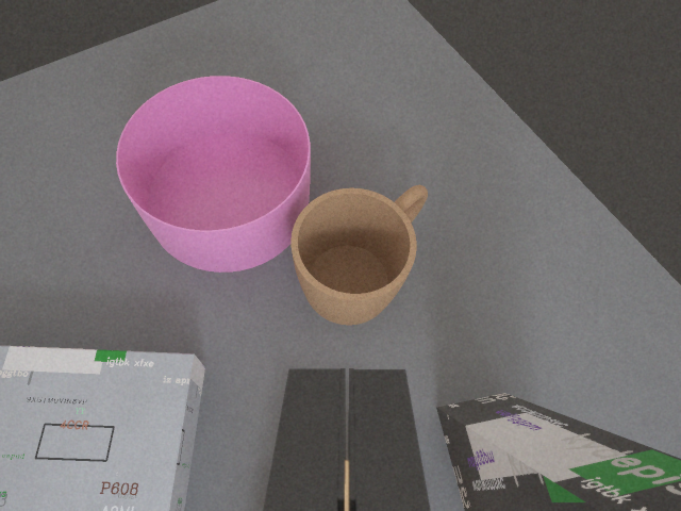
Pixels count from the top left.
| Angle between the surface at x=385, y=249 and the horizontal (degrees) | 83° |
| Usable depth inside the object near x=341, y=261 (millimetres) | 65mm |
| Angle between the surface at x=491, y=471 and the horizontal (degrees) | 90° |
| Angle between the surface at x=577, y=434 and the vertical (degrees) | 20° |
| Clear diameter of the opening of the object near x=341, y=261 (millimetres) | 71mm |
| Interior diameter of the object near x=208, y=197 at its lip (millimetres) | 128mm |
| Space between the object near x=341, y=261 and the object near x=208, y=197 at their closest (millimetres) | 13mm |
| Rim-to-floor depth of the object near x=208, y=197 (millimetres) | 62mm |
